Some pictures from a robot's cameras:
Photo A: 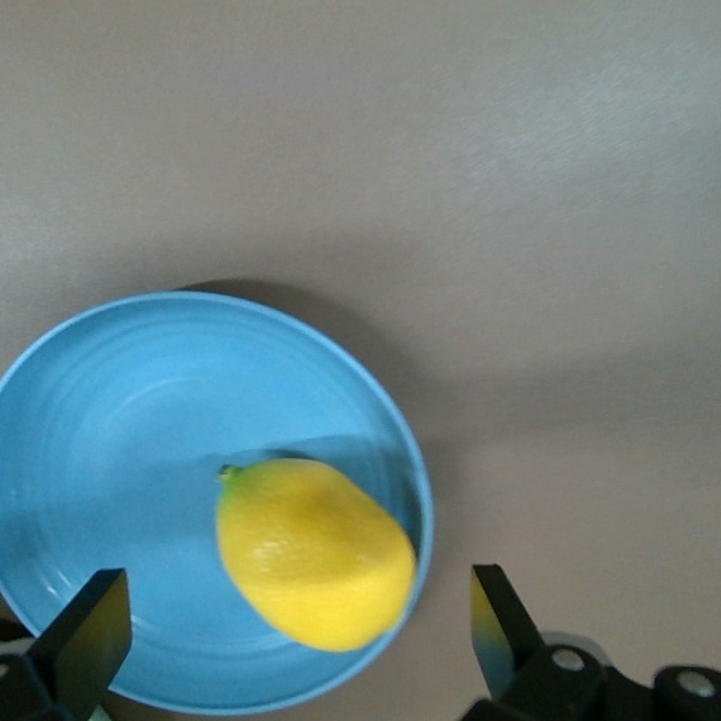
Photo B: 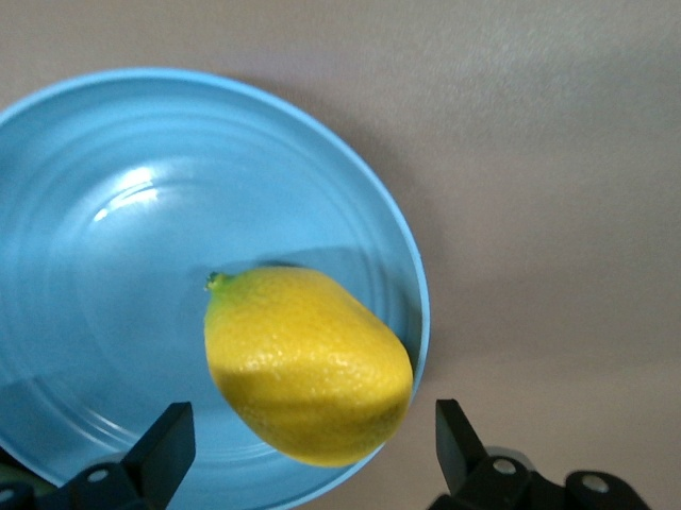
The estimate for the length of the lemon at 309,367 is 87 mm.
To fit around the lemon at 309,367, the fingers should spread 57 mm.
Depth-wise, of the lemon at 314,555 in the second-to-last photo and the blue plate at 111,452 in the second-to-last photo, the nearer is the lemon.
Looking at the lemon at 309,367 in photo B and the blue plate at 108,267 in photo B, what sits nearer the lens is the lemon.
